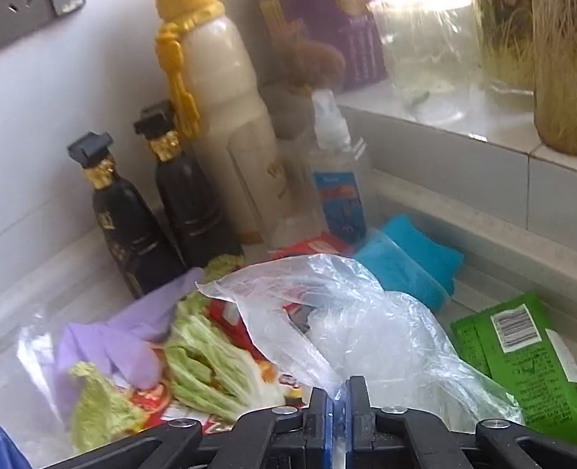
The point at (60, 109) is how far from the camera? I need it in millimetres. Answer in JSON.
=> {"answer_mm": 365}
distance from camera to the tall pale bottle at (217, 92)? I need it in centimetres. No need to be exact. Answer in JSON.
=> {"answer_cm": 35}
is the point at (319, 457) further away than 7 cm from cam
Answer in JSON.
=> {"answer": true}
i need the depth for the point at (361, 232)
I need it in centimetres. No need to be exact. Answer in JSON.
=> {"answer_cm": 35}
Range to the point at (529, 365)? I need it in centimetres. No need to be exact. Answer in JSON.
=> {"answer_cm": 21}
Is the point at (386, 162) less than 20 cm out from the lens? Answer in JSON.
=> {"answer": false}
